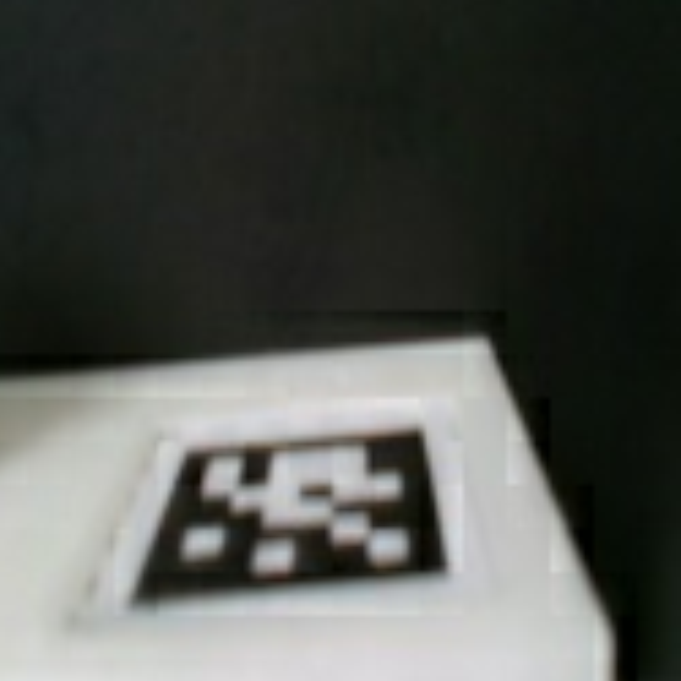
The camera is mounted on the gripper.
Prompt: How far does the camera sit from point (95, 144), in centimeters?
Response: 8.8 cm

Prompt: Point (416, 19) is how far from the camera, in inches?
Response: 3.4 in

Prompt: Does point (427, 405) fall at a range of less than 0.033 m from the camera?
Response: no

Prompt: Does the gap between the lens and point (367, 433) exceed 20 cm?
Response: no

